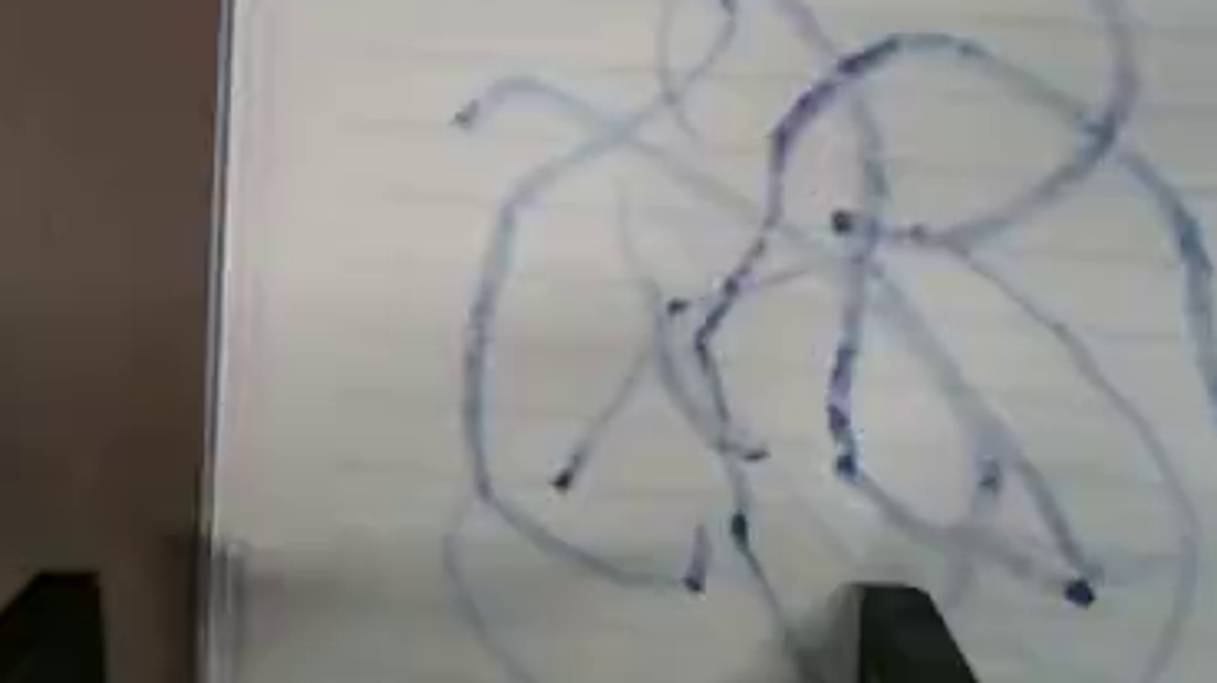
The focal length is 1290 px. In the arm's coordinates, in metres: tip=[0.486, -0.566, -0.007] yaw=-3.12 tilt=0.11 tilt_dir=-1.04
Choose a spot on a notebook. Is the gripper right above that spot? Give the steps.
Notebook: at (902, 74)
Where the gripper would land: (486, 598)
Offset right in the picture ≈ 0.046 m
Offset up in the picture ≈ 0.063 m
Picture right, in the arm's axes = (cos(yaw), sin(yaw)) = (cos(-3.12), sin(-3.12)) = (-1.000, -0.022)
Picture up, in the arm's axes = (-sin(yaw), cos(yaw)) = (0.022, -1.000)
Move = offset right · picture right + offset up · picture up = 0.046 · (-1.000, -0.022) + 0.063 · (0.022, -1.000) = (-0.045, -0.064) m
Goal = tip + move = (0.486, -0.566) + (-0.045, -0.064) = (0.441, -0.630) m
Distance to move = √((-0.045)² + (-0.064)²) = 0.078 m
Lined up (within 0.02 m)? 0.078 ≥ 0.02, so no
